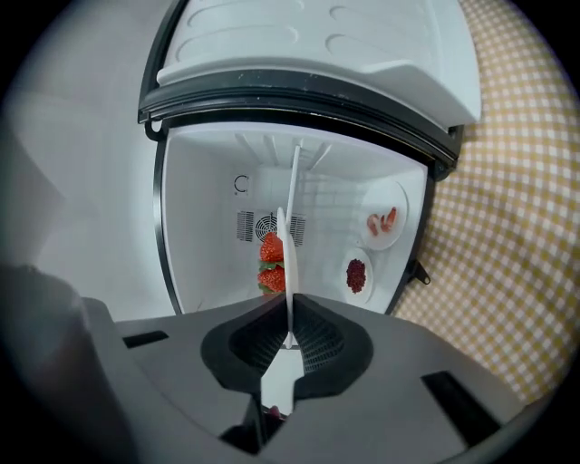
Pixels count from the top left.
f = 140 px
What's the depth to the strawberries located at (270, 263)? Measure in meters. Digits only.
0.147
Depth reading at the spot at (282, 150)? Measure in meters. Digits only.
0.218
Depth reading at the spot at (275, 146)? Measure in meters. Digits only.
0.198
Which is nearer to the camera, would you say: the spot at (368, 184) or the spot at (307, 218)?
spot at (368, 184)
